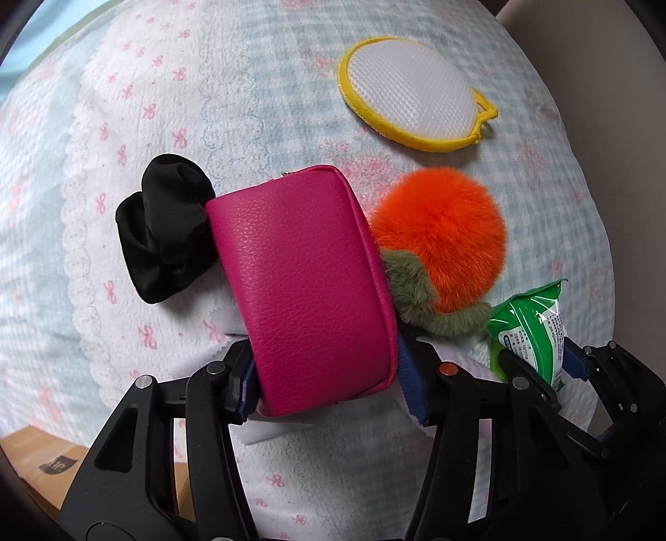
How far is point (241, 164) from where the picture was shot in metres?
0.137

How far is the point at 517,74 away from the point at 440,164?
206mm

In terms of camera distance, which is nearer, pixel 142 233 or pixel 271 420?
pixel 142 233

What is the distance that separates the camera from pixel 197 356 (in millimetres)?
126

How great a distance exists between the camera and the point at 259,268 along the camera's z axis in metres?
0.088

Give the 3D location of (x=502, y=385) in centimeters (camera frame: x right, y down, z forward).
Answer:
(5.8, 4.5, 6.5)

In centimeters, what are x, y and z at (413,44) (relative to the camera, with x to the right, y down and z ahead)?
(6.3, -16.6, 14.4)

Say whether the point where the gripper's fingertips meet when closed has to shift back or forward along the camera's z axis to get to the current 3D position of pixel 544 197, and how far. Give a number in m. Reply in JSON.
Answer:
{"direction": "forward", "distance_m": 0.039}

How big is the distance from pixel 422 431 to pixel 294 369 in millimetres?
130

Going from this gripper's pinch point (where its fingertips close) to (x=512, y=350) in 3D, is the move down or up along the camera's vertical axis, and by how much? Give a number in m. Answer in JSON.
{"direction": "down", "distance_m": 0.022}

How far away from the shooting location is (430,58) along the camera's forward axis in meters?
0.144

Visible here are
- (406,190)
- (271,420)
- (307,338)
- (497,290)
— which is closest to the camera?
(307,338)

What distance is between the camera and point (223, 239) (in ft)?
0.303

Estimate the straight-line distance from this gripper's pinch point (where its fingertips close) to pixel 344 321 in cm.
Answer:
4.4

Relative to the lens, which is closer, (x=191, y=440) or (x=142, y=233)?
(x=191, y=440)

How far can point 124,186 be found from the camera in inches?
4.85

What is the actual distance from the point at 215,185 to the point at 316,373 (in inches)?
4.51

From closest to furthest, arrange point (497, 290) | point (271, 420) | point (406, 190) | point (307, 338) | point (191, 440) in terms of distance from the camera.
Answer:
point (191, 440)
point (307, 338)
point (406, 190)
point (271, 420)
point (497, 290)

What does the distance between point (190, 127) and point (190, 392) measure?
15.1 centimetres

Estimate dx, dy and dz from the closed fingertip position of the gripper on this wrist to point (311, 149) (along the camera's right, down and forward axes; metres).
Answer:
(-0.012, -0.097, 0.013)

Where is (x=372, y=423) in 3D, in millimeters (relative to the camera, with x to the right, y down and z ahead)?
(25, 109, 138)

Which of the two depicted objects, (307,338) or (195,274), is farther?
(195,274)

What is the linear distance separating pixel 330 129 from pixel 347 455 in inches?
8.43

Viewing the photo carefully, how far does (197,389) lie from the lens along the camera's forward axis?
0.204 ft

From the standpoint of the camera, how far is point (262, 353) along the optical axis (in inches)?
3.21

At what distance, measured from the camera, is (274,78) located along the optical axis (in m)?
0.142

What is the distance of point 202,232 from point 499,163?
20.7cm
